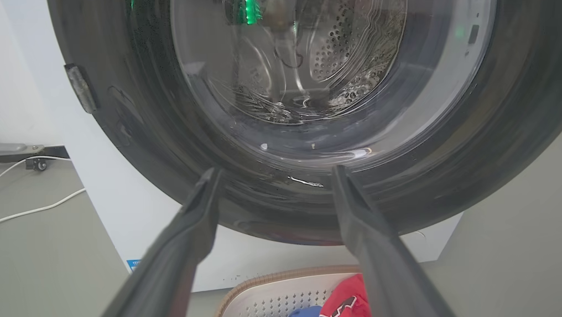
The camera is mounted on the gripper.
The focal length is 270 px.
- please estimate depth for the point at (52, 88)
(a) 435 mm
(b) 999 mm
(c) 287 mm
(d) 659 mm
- c
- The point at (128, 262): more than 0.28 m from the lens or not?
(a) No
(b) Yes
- b
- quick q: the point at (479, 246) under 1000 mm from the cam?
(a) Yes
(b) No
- a
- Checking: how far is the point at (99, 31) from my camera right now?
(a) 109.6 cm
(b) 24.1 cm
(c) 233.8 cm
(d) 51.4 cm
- b
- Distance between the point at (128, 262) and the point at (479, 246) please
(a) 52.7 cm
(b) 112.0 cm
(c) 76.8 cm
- c
